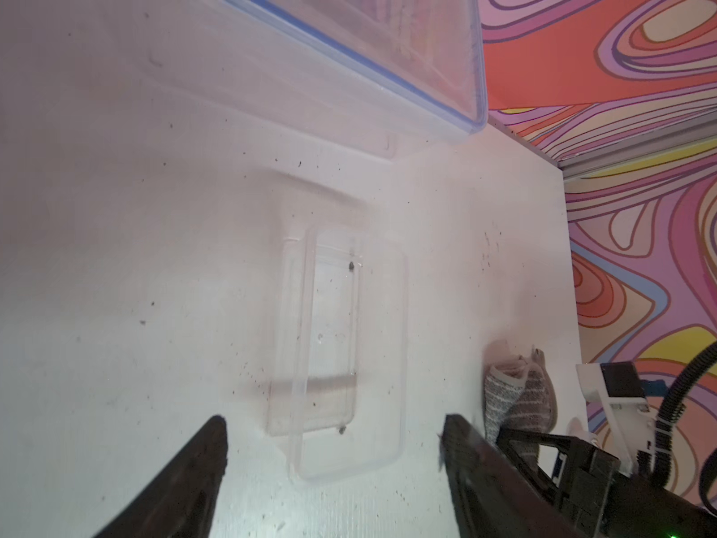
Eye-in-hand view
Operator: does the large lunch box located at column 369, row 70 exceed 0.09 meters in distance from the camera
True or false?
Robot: true
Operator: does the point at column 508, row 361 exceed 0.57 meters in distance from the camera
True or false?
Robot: false
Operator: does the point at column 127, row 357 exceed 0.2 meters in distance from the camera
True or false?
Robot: false
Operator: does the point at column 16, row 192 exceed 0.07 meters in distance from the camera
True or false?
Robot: true
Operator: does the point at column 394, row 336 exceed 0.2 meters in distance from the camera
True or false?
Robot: true
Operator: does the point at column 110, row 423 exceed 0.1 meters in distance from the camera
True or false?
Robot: true
